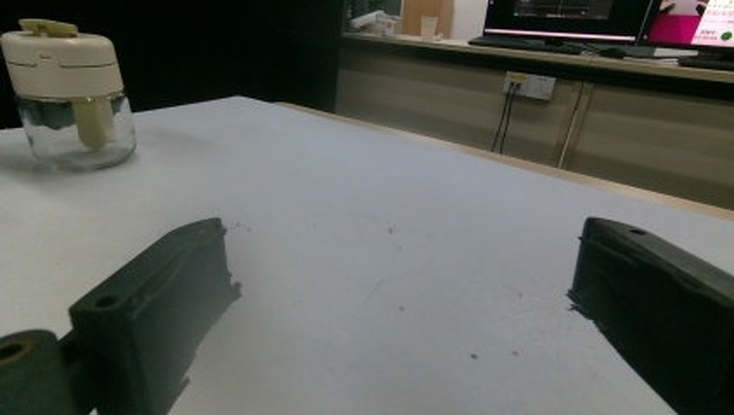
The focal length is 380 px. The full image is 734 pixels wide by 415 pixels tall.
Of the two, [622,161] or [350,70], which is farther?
[350,70]

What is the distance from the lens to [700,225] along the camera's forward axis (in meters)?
0.328

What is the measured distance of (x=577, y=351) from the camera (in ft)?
0.629

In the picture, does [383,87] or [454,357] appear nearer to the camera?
[454,357]

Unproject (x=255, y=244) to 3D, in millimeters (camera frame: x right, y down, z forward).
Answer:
(-78, 26, 263)

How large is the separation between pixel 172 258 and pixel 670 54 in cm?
187.1

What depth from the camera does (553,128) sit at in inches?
54.98

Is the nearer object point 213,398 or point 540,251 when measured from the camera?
point 213,398

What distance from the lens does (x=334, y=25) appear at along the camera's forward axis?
4.198ft

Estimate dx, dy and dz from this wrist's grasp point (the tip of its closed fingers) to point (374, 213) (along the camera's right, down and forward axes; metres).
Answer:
(-0.002, -0.001, 0.203)

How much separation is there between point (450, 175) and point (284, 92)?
96.1 centimetres

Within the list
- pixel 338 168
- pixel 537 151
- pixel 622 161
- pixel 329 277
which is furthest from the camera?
pixel 537 151

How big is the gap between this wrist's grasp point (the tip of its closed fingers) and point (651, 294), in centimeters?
6.3

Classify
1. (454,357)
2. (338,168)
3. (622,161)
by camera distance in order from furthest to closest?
(622,161)
(338,168)
(454,357)

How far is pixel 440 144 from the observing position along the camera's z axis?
578mm

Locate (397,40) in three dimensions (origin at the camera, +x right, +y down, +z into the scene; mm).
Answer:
(127, -684, 1542)

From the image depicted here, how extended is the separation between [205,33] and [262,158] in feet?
2.342

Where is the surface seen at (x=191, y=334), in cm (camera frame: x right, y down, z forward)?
(-3.4, 2.5, 7.3)

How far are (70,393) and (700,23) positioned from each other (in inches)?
73.92

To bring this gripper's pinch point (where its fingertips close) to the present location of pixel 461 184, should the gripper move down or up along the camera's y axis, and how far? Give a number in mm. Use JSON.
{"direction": "up", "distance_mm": 30}

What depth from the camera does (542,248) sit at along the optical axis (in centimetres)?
28.0

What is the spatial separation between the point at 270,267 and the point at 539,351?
0.162 meters

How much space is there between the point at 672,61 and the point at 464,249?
1509 millimetres

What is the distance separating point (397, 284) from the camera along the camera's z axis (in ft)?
0.768

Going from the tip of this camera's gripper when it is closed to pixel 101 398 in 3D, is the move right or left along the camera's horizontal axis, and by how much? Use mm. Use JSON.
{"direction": "left", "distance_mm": 51}

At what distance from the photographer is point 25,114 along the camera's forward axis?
0.325m

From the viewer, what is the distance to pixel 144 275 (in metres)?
0.064
